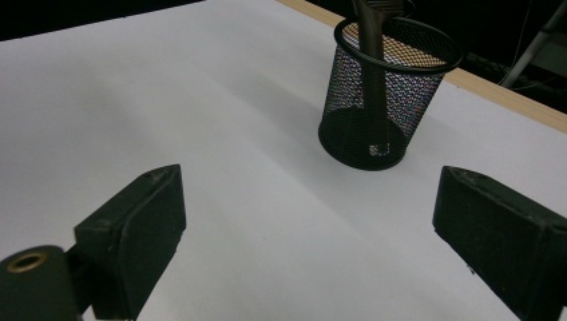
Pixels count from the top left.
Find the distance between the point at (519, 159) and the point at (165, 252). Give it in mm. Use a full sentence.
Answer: The point at (519, 159) and the point at (165, 252) sit about 323 mm from each other.
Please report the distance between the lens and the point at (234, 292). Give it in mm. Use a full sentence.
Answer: The camera is separated from the point at (234, 292) by 174 mm.
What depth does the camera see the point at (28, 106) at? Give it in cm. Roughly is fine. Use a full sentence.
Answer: The depth of the point at (28, 106) is 28 cm.
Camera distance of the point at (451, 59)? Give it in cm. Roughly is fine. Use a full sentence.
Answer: In camera coordinates, the point at (451, 59) has a depth of 20 cm.
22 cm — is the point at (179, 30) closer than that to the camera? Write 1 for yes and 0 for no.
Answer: 0
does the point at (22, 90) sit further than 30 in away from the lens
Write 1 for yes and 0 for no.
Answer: 0
